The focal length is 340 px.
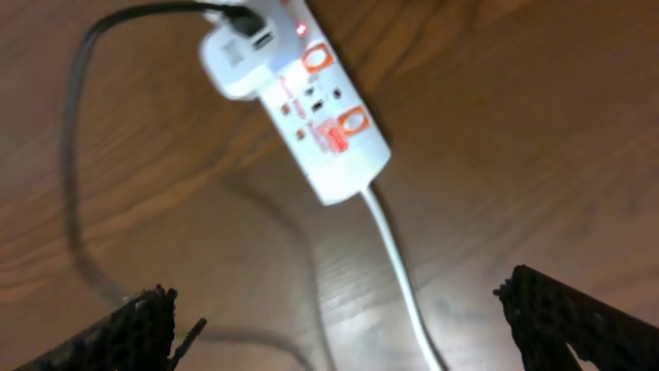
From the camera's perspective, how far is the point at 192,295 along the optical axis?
32.2cm

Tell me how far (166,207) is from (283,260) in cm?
12.1

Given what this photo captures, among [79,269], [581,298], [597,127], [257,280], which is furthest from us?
[79,269]

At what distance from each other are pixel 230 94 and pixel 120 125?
143 mm

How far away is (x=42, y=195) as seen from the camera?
1.083 feet

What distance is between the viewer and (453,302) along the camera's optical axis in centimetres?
28.5

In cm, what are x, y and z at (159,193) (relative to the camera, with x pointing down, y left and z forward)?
(0.8, 15.6, 31.0)

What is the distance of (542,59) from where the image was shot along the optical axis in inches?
9.71

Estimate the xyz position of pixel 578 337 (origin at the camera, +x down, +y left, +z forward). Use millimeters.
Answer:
(31, -51, 67)

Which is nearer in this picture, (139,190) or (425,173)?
(425,173)

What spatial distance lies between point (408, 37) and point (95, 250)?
353 mm

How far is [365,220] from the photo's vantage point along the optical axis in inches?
11.24

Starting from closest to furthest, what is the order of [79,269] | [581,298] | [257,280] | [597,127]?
[581,298] < [597,127] < [257,280] < [79,269]

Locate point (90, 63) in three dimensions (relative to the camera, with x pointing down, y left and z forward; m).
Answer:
(-0.109, 0.214, 0.300)

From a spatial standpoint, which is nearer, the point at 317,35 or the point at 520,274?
the point at 520,274

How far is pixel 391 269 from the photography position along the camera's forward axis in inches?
11.35

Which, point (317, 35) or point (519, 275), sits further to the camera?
point (317, 35)

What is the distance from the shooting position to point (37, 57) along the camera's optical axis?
307mm

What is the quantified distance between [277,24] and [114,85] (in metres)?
0.182

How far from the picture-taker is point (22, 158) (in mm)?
327

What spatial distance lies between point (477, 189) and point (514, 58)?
10.3 centimetres

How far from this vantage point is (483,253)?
0.274 m

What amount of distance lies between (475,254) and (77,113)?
37.8 centimetres
